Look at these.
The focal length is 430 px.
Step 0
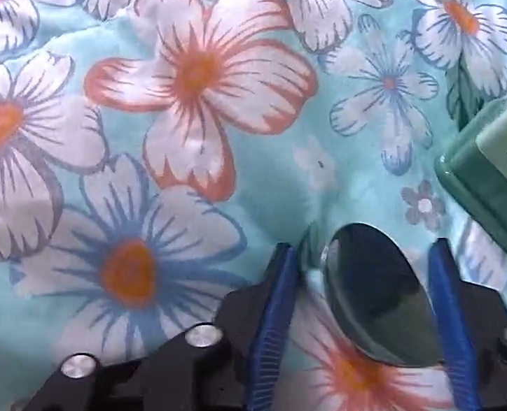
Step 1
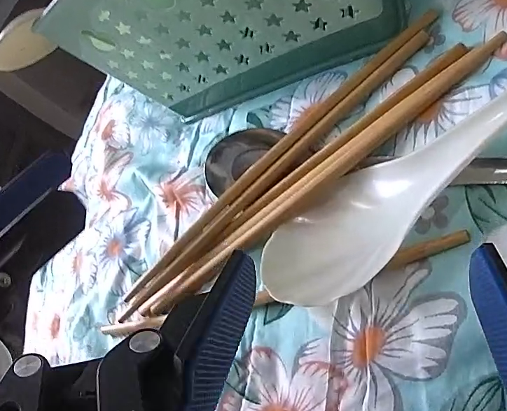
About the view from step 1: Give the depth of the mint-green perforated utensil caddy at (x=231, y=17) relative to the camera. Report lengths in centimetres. approx. 21.9 cm
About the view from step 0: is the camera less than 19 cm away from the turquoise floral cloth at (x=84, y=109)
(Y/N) Y
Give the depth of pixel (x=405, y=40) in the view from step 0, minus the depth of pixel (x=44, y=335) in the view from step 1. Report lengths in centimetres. -21.8 cm
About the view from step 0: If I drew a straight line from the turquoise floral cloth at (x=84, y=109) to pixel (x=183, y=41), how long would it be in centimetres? approx. 3.9 cm
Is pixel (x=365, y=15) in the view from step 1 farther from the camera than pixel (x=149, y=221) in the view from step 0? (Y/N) Y
